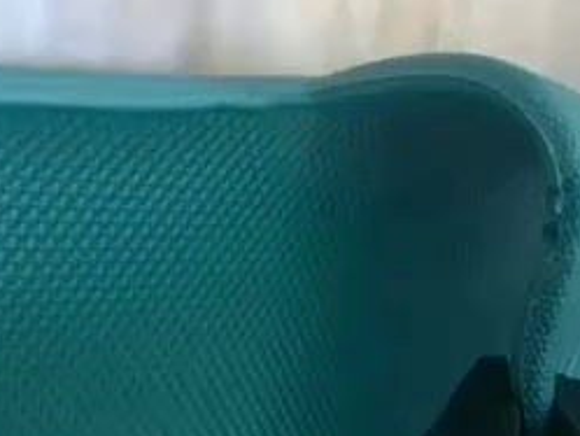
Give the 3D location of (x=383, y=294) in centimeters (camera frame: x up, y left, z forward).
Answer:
(-1.3, -1.6, 13.0)

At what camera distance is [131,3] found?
0.116m

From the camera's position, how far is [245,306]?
12.6cm

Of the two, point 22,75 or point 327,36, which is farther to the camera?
point 327,36

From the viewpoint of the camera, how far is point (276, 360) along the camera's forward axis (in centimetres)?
12.9

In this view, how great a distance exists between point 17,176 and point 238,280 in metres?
0.035

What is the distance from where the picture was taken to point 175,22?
119 millimetres

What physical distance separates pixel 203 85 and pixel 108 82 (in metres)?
0.014

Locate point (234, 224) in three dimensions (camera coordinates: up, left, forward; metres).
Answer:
(-0.001, 0.008, 0.124)

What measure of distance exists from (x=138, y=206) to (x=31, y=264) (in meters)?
0.016

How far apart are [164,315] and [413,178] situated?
1.75 inches

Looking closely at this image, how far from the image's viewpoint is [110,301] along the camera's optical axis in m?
0.117

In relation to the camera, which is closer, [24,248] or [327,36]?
[24,248]

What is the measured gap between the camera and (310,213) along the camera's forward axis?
0.128 m

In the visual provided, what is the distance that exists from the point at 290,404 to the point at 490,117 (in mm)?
59

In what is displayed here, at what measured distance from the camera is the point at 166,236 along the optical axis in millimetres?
119

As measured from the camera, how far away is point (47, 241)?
4.41 inches

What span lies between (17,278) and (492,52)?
9.8cm

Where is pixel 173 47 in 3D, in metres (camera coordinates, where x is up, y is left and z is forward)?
(0.025, 0.016, 0.120)

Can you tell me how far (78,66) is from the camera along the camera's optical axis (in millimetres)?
114
